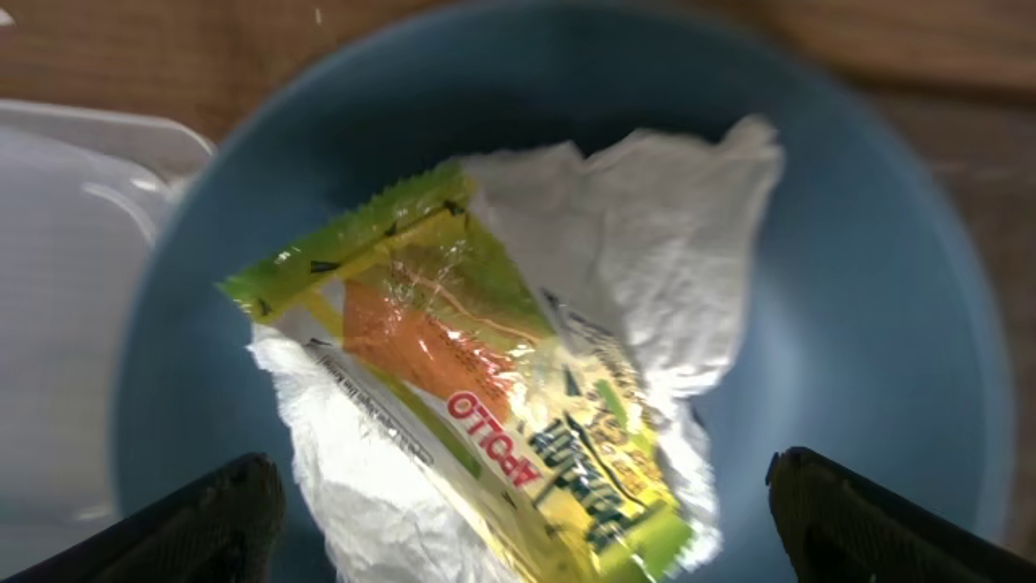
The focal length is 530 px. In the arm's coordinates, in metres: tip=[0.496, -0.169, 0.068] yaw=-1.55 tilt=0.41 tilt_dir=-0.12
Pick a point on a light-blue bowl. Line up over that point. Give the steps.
Light-blue bowl: at (868, 379)
Spot straight below the gripper: (508, 418)
Offset right in the picture: about 0.095 m
Offset up in the picture: about 0.010 m
Picture right, in the arm's axes = (cos(yaw), sin(yaw)) = (cos(-1.55), sin(-1.55)) = (0.021, -1.000)
Picture up, in the arm's axes = (-sin(yaw), cos(yaw)) = (1.000, 0.021)
Move = offset right * picture right + offset up * picture up = 0.095 * (0.021, -1.000) + 0.010 * (1.000, 0.021) = (0.012, -0.095) m
New position = tip + move = (0.496, -0.169) + (0.012, -0.095) = (0.508, -0.264) m
Distance to move = sqrt(0.012^2 + (-0.095)^2) = 0.096 m
Lined up to begin with (within 0.02 m)? 0.096 >= 0.02, so no
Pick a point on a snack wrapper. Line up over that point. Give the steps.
Snack wrapper: at (473, 350)
Spot straight below the gripper: (508, 418)
Offset right in the picture: about -0.009 m
Offset up in the picture: about 0.019 m
Picture right, in the arm's axes = (cos(yaw), sin(yaw)) = (cos(-1.55), sin(-1.55)) = (0.021, -1.000)
Picture up, in the arm's axes = (-sin(yaw), cos(yaw)) = (1.000, 0.021)
Move = offset right * picture right + offset up * picture up = -0.009 * (0.021, -1.000) + 0.019 * (1.000, 0.021) = (0.019, 0.009) m
New position = tip + move = (0.496, -0.169) + (0.019, 0.009) = (0.515, -0.160) m
Distance to move = sqrt(0.019^2 + 0.009^2) = 0.021 m
Lined up to begin with (within 0.02 m)? 0.021 >= 0.02, so no
